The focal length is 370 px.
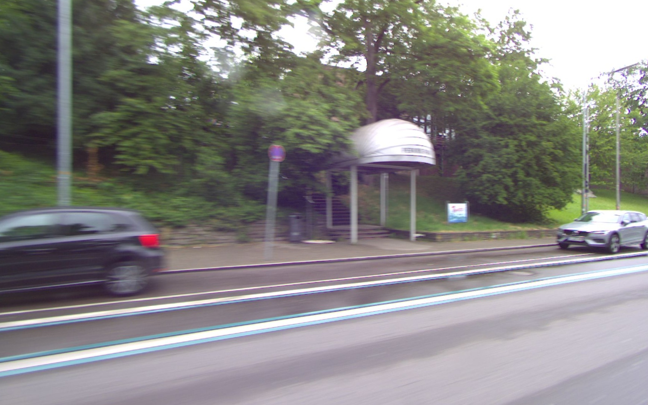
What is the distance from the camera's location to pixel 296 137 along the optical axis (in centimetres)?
1206

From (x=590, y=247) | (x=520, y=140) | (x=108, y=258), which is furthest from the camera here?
(x=520, y=140)

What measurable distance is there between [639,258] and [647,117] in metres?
43.5

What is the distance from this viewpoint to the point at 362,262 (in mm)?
9887

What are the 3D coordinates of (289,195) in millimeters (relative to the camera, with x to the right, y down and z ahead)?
(-1317, -252, 14324)

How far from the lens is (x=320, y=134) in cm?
1219

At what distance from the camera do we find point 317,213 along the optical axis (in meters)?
14.8

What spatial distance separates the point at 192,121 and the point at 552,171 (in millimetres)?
17447

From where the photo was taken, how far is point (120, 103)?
12.4 m

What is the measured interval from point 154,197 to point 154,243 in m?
6.41

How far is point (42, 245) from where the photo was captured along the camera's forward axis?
19.2 feet

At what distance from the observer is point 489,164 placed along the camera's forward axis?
59.8 ft

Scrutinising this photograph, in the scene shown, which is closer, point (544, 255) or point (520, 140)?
point (544, 255)

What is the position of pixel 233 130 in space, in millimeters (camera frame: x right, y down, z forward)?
(-3878, -2994, 16093)

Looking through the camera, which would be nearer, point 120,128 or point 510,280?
point 510,280

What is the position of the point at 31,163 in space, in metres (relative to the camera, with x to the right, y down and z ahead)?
(-9.74, -1.25, 12.67)

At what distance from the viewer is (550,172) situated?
18.1 m

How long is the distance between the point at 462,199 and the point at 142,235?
16896mm

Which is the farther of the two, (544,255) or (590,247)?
(590,247)

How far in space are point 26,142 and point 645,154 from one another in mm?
55631

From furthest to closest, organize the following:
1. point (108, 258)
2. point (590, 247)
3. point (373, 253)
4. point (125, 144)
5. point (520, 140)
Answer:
point (520, 140)
point (590, 247)
point (125, 144)
point (373, 253)
point (108, 258)

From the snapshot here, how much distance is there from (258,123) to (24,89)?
25.2ft

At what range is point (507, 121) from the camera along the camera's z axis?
18384 millimetres
